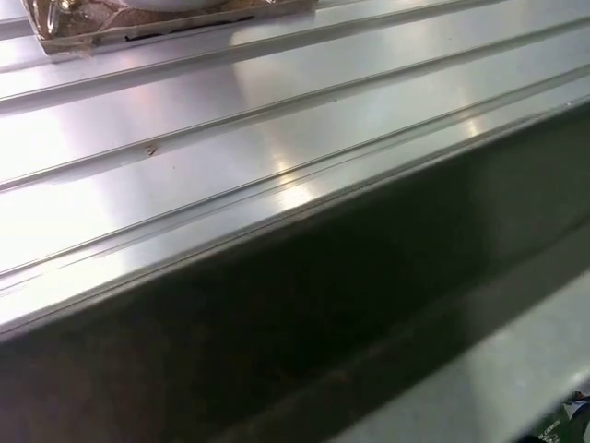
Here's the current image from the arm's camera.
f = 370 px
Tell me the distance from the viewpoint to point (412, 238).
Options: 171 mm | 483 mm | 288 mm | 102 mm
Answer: 288 mm
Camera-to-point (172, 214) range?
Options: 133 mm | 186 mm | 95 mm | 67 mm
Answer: 186 mm
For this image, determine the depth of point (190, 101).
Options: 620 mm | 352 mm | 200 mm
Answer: 200 mm
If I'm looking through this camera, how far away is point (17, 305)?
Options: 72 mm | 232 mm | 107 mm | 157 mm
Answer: 157 mm
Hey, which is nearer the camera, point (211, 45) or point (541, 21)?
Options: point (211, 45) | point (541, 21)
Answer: point (211, 45)
